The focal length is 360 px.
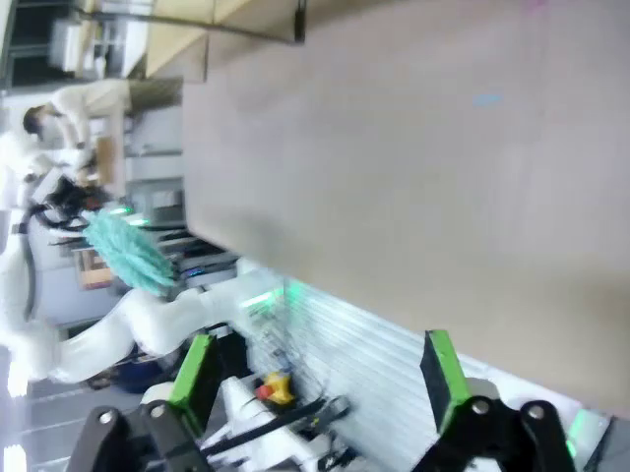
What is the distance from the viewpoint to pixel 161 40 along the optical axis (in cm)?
61.0

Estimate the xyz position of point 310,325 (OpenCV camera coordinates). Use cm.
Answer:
(-2.2, 20.0, 84.2)

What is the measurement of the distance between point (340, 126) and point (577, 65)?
0.32 metres

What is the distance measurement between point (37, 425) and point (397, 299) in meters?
4.50

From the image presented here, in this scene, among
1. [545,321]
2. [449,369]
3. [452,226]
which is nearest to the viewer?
[449,369]

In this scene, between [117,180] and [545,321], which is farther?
[117,180]

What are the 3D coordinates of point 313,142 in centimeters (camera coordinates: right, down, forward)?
(-1.0, -15.5, 53.4)

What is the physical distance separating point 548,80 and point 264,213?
0.52m

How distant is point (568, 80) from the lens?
251mm

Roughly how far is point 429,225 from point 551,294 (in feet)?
0.53

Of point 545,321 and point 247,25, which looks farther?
point 247,25

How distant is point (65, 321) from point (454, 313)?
16.164 ft

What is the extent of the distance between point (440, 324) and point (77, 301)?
4.76 meters

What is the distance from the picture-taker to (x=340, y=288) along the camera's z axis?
1.744 feet

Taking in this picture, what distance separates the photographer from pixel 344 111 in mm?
477

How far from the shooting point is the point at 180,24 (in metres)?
0.41

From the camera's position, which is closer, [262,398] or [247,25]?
[247,25]

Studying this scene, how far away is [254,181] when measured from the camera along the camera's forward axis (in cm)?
67.9

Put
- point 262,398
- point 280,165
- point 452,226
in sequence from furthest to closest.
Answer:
point 262,398 → point 280,165 → point 452,226

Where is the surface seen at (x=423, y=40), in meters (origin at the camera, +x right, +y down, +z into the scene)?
(0.122, -0.238, 0.363)

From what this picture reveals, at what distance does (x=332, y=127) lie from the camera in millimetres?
499

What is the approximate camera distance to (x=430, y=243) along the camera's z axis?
0.40m

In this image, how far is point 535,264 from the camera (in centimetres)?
30.3
